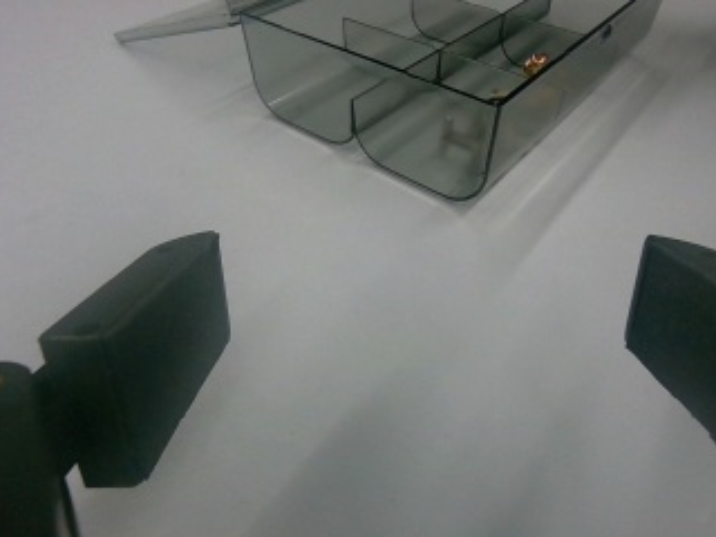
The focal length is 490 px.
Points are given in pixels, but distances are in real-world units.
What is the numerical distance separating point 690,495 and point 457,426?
0.056 meters

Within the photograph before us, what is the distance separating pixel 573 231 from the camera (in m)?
0.172

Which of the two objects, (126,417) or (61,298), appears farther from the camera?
(61,298)

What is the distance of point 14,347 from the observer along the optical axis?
0.480 ft

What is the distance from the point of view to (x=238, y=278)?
16.3 centimetres

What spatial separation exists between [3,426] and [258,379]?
8.2cm

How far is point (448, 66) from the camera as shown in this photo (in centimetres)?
22.7

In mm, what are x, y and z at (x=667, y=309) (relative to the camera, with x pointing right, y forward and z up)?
(56, 84, -8)

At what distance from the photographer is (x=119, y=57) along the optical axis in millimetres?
282

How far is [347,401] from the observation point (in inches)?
5.11

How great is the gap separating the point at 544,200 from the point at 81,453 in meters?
0.168

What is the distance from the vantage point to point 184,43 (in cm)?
29.4

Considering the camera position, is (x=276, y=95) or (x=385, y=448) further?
(x=276, y=95)

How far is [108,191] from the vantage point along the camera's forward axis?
197 mm

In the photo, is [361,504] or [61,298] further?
[61,298]

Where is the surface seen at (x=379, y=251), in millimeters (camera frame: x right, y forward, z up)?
(8, 169, 6)

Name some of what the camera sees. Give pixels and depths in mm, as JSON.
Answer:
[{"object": "box", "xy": [424, 139], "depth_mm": 174}]

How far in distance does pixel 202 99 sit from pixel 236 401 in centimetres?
17.1
